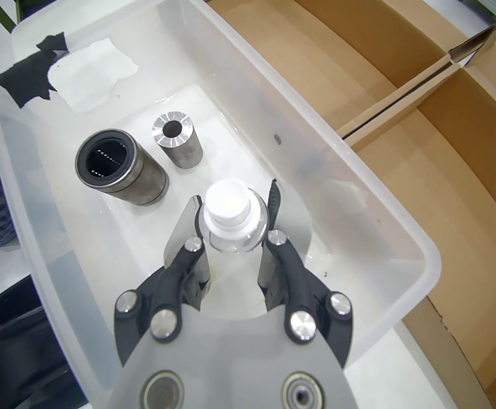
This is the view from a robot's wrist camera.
<question>What's the metal cylinder located at (112, 164)'s width (mm)? Spell it out.</question>
<answer>forty-eight millimetres</answer>
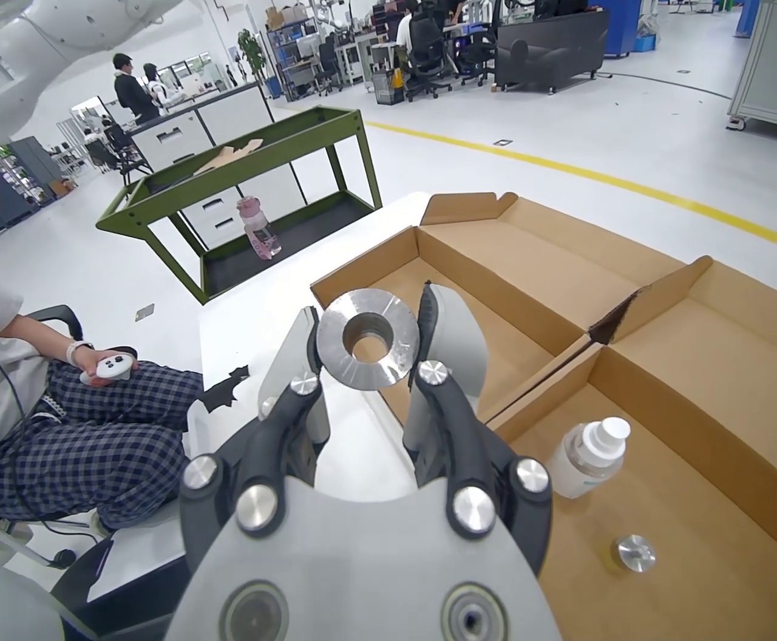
<question>What's the small metal disc located at (395, 319)'s width (mm)? Spell it out.</question>
<answer>thirty-nine millimetres</answer>
